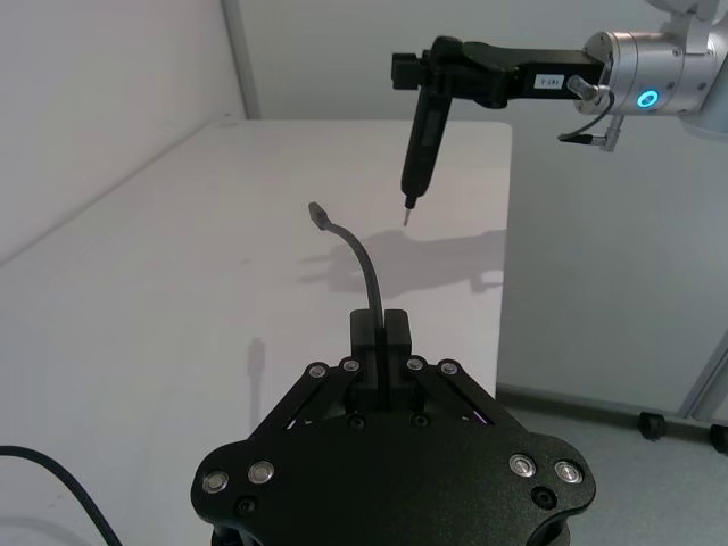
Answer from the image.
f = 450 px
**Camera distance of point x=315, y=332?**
That's 0.422m.

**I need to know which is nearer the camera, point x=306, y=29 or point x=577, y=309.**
Point x=306, y=29 is the nearer one.

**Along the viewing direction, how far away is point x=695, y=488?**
Around 1.024m.

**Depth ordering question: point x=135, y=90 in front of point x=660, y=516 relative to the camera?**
yes

